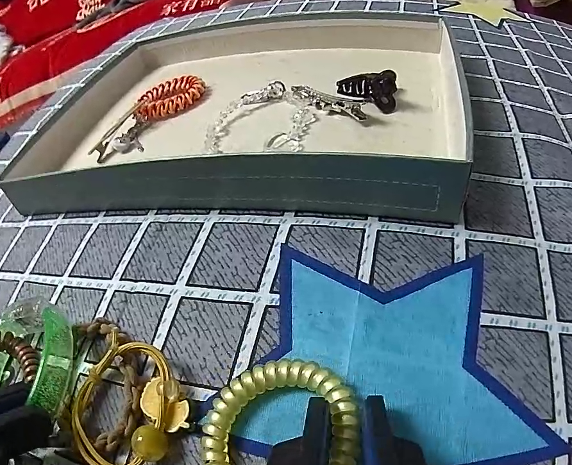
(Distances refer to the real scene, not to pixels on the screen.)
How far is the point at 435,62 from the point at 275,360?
0.264 meters

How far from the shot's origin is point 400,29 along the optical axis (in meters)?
0.291

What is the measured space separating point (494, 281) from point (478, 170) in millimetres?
73

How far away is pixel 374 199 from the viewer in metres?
0.169

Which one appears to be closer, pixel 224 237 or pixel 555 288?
pixel 555 288

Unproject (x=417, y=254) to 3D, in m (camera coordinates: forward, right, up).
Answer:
(0.160, 0.055, -0.008)

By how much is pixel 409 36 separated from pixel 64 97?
367 mm

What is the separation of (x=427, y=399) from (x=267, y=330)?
0.213 feet

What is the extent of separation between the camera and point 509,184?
18.1cm

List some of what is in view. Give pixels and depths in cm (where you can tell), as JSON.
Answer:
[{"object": "blue star", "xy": [404, 348], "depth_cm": 13.2}, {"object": "gold coil hair tie", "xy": [283, 419]}]

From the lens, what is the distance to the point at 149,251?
19.0 centimetres

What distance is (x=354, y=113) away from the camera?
0.759 ft

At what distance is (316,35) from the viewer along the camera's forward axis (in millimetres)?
316

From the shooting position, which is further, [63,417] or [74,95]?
[74,95]

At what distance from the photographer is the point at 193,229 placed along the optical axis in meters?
0.194

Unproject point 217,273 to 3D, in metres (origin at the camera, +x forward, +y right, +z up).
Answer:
(0.172, -0.030, -0.017)

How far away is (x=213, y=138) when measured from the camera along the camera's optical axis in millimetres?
242

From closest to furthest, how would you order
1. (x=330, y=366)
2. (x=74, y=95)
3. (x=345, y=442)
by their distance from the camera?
(x=345, y=442), (x=330, y=366), (x=74, y=95)
